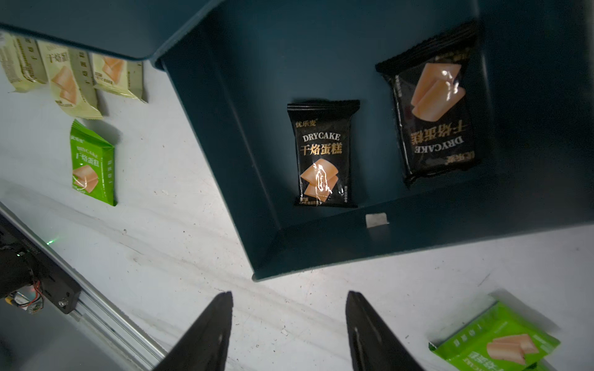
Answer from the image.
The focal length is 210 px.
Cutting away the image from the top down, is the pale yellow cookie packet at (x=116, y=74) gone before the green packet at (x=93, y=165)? yes
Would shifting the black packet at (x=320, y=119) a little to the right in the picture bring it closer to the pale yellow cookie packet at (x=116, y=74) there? no
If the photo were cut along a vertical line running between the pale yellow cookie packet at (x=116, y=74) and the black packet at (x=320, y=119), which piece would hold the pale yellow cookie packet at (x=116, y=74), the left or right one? left
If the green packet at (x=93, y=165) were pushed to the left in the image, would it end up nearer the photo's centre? no
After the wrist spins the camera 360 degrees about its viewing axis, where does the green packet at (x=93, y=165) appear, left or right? left
